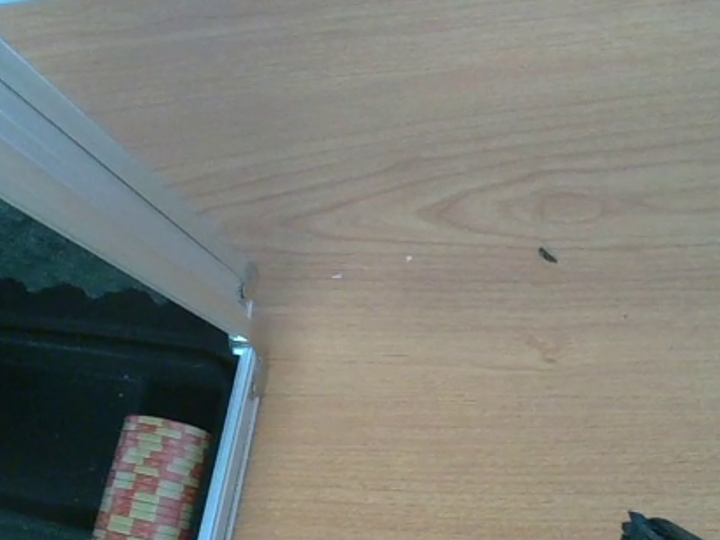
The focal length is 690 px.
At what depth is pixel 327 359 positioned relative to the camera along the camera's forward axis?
1.053 ft

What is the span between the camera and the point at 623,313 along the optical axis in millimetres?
309

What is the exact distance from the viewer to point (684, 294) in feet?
1.015

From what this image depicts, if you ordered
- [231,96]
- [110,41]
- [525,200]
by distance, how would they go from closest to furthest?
[525,200] → [231,96] → [110,41]

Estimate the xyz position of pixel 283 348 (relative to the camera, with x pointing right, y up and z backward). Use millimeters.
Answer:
(-37, -38, -327)

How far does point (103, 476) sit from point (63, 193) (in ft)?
0.616

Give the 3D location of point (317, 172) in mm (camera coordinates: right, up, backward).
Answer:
(-23, 52, -370)

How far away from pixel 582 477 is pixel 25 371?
0.867 ft

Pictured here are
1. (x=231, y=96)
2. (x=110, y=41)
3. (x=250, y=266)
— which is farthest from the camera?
(x=110, y=41)

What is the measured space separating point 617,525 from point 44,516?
0.248 m

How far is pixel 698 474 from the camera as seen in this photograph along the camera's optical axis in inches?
10.85

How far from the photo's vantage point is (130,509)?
0.257 metres

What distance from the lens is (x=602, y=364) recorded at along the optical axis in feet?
0.987

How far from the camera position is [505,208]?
0.342 m

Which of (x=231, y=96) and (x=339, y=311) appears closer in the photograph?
(x=339, y=311)

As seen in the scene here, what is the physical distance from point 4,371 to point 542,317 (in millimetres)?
264

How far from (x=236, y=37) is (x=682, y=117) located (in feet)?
0.830

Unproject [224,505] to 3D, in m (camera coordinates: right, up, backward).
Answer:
(-0.056, -0.098, -0.274)

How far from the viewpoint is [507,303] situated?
320 millimetres

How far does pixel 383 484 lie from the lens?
0.955ft

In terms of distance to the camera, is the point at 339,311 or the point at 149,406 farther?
the point at 339,311

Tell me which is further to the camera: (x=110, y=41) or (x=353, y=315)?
(x=110, y=41)

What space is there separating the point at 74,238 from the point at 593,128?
271 millimetres
